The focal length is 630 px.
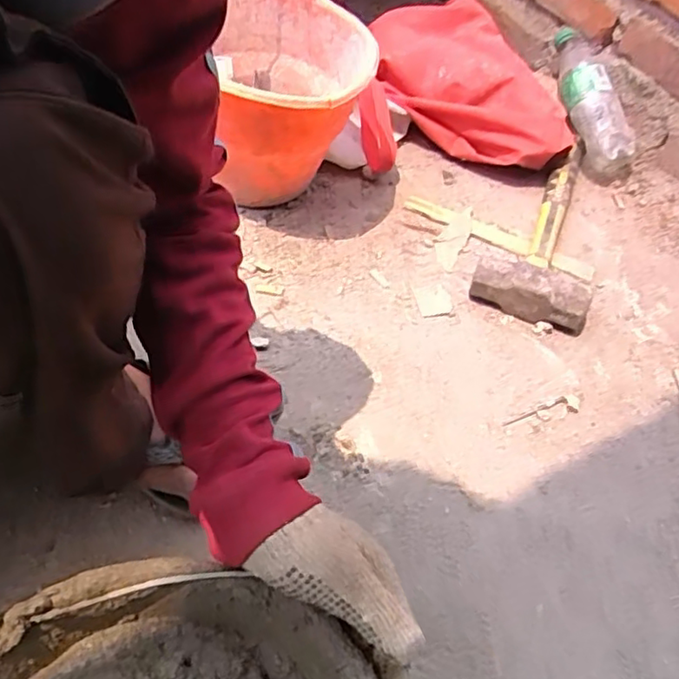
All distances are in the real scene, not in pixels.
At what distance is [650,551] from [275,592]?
378 millimetres

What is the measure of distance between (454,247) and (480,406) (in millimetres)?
216

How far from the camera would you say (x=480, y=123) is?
819 mm

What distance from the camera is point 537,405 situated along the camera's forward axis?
2.024ft

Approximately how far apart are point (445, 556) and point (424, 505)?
0.046 meters

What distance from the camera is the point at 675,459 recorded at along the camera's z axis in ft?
1.958

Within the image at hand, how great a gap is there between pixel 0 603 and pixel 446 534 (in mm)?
354

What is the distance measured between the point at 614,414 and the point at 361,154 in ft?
1.455

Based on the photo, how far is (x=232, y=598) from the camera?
343 mm

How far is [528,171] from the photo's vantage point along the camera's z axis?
2.700 ft

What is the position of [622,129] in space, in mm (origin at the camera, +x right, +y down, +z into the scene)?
(357, -264, 787)

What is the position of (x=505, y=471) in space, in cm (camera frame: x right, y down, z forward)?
(15.3, 12.1, 57.6)

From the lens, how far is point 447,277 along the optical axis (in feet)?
2.355

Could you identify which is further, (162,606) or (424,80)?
(424,80)

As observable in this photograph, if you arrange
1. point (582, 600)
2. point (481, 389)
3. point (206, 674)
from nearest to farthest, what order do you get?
point (206, 674) → point (582, 600) → point (481, 389)

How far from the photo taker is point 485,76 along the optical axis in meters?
0.802

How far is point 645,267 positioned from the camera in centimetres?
75.5

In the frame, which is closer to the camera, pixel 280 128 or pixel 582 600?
pixel 582 600

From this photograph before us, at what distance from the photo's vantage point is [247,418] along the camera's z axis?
0.350 metres

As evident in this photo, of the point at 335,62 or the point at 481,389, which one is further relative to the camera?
the point at 335,62

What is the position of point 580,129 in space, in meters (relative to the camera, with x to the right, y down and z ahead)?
(0.317, -0.276, 0.823)

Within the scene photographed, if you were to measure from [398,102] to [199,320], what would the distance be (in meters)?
0.590

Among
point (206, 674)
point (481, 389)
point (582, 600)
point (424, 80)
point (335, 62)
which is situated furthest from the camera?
point (424, 80)
